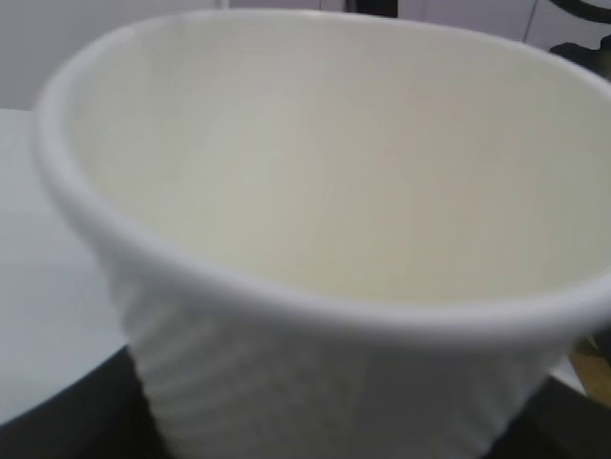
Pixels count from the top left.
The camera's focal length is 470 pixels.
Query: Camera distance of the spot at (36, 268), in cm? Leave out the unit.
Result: 32.7
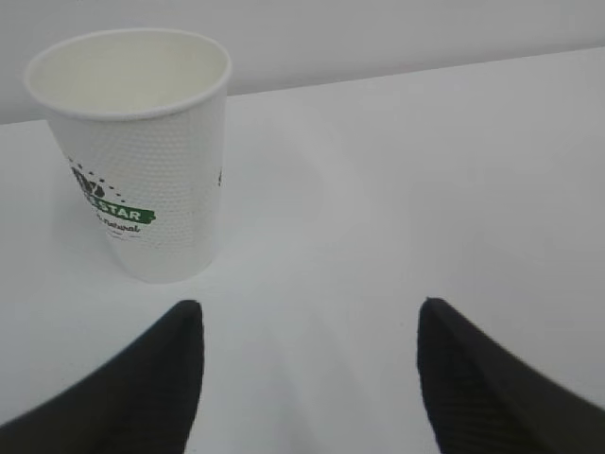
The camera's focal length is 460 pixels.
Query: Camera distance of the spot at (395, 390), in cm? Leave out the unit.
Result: 22.3
